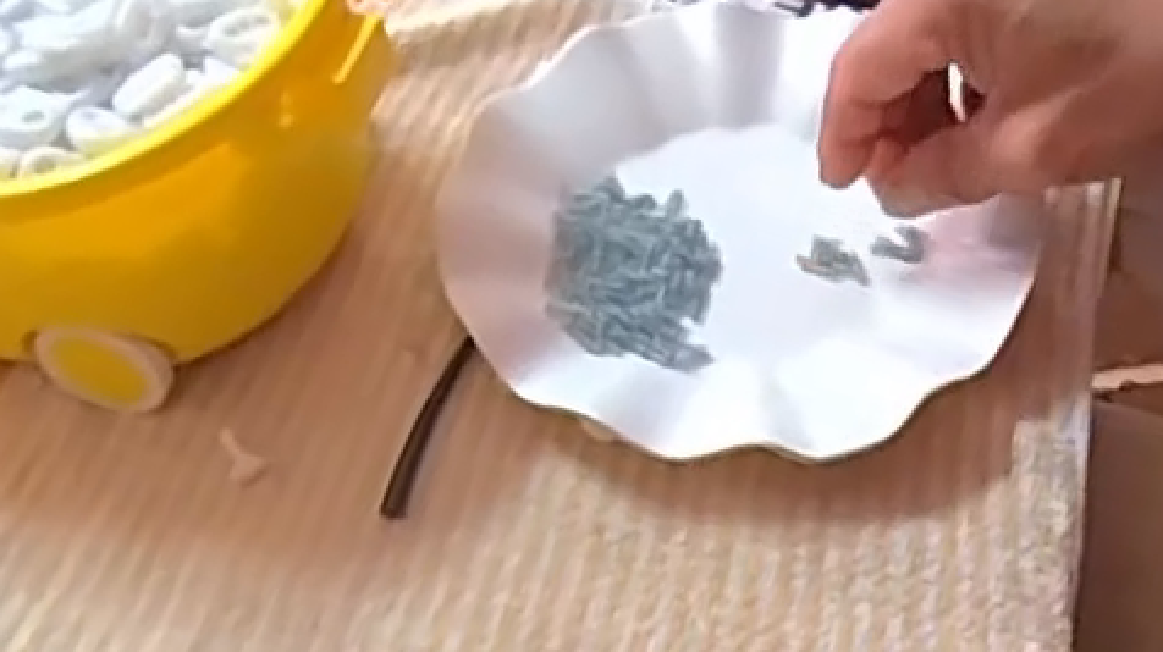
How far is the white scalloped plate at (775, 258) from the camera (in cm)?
44.5
